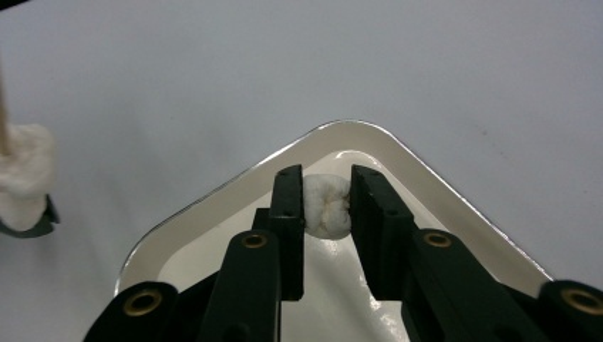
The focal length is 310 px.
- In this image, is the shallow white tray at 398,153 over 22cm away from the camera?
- no
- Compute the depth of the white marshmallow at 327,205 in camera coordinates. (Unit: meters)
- around 0.095m
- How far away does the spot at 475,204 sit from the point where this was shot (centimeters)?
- around 15.2cm
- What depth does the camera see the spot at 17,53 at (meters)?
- around 0.268m
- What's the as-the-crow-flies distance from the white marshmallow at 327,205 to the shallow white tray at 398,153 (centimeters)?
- around 7.4cm
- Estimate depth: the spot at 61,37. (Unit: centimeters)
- around 27.4cm
